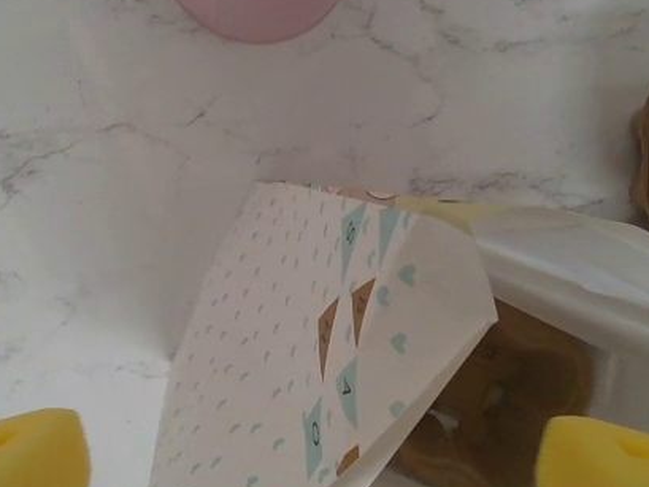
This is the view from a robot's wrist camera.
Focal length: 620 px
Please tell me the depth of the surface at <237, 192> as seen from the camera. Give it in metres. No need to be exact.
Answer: 0.34 metres.
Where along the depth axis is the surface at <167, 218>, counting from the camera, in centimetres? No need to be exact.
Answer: 33 centimetres.
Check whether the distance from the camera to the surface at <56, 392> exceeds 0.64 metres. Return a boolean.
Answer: False
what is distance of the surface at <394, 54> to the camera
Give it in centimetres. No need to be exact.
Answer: 35 centimetres.
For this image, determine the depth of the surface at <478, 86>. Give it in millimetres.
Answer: 364 millimetres.
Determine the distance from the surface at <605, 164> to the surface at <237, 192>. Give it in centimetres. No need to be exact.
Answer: 23 centimetres.
